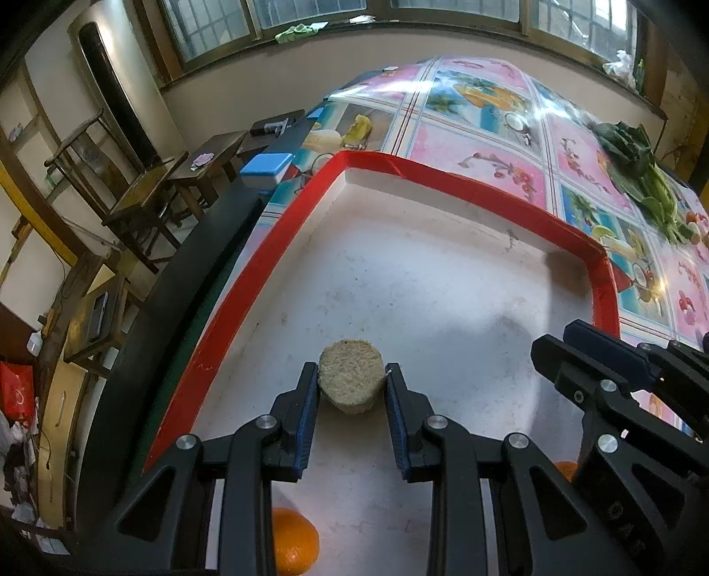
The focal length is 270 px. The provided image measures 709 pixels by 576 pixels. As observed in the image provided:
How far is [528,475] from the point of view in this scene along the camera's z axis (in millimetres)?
47

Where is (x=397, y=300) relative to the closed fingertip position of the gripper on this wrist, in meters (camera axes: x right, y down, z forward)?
(0.024, -0.034, 0.006)

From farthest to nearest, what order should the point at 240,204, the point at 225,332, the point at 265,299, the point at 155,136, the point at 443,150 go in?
1. the point at 155,136
2. the point at 240,204
3. the point at 443,150
4. the point at 265,299
5. the point at 225,332

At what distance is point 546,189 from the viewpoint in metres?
0.171

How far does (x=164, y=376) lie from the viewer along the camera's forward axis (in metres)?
0.146

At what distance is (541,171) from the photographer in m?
0.176

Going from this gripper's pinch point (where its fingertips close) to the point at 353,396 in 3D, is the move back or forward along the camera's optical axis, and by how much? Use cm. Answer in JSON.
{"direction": "back", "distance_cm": 3.5}

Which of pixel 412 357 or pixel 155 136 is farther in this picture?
pixel 155 136

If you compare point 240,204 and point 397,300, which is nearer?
point 397,300

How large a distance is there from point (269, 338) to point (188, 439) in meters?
0.073

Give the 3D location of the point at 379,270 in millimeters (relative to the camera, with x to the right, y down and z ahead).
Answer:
(15, -15, 145)

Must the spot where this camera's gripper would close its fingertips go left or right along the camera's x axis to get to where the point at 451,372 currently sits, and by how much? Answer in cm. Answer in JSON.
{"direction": "right", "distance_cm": 4.7}

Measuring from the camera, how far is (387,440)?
10.7 cm

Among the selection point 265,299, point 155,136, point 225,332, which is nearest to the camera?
point 225,332

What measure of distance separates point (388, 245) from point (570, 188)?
192 mm

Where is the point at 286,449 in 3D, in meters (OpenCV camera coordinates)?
(-0.019, 0.043, 0.068)

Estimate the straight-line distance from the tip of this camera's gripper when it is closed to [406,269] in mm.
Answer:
61

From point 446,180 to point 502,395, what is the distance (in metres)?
0.121

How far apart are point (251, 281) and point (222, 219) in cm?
11.7

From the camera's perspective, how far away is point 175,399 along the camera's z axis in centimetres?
9.5

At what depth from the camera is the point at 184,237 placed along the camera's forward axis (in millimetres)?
1296

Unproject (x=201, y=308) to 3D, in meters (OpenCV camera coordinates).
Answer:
(-0.103, 0.006, 0.168)

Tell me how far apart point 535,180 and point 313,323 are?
20.8 centimetres

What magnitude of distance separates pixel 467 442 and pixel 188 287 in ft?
0.632

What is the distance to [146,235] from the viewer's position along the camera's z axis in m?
1.330

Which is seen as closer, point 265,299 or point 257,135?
point 265,299

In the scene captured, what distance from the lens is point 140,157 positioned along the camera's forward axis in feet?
3.206
